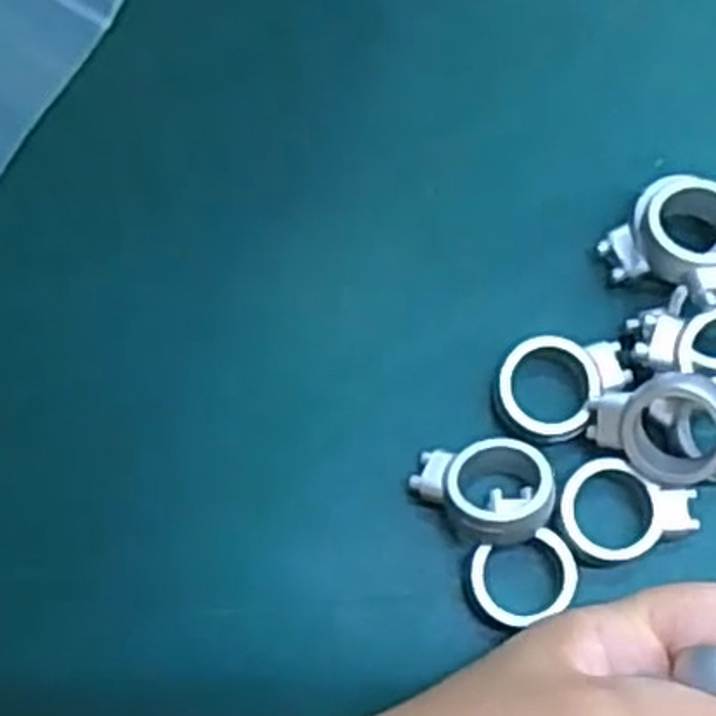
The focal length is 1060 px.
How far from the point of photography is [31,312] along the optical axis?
0.911 feet

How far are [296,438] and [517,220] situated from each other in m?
0.083

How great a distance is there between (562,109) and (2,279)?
0.512ft

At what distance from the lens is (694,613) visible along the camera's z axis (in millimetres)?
223

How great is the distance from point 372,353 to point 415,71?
8.0 cm

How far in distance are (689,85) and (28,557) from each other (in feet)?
0.712

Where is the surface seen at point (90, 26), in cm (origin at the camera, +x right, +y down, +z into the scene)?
(-7.2, -8.8, 29.6)

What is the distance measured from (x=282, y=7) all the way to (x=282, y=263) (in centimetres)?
7.3

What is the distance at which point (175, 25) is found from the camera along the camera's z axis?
29.8cm

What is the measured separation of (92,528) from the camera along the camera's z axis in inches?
10.46

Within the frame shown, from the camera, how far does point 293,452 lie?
0.271 metres

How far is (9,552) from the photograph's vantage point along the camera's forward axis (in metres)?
0.264

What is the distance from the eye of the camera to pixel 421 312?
27.8cm

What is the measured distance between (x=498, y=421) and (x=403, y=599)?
2.03 inches

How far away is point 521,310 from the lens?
0.279 metres

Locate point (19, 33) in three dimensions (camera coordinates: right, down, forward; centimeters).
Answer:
(-9.1, -8.6, 29.5)

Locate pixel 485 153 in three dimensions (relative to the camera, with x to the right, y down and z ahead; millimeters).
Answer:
(34, -54, 292)

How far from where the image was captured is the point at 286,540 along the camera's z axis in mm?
265
